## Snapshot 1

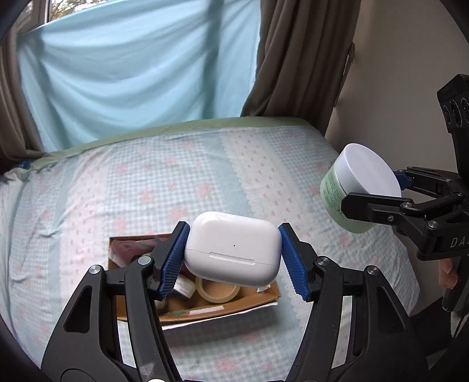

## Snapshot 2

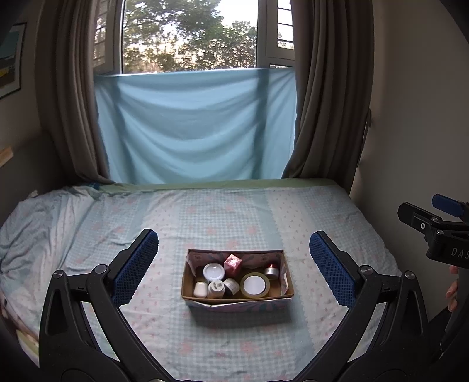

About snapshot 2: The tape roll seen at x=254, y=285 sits 492 mm from the camera.
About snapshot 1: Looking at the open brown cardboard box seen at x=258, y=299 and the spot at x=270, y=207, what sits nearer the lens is the open brown cardboard box seen at x=258, y=299.
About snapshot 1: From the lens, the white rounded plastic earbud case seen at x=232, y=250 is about 98 mm away.
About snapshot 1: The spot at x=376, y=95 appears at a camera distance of 578 mm.
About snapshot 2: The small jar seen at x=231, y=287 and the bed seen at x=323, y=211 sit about 582 mm from each other.
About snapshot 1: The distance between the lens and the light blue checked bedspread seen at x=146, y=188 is 493 mm.
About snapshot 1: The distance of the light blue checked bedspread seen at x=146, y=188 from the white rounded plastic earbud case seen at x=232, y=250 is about 475 mm.
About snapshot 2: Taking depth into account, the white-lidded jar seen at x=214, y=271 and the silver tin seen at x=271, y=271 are 185 mm apart.
